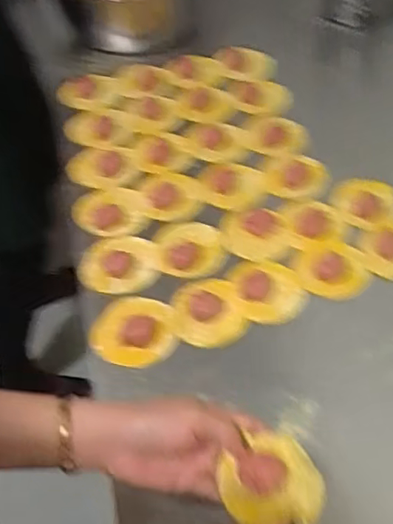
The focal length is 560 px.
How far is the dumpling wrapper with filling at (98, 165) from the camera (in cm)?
76.5
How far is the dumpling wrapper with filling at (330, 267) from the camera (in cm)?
66.3
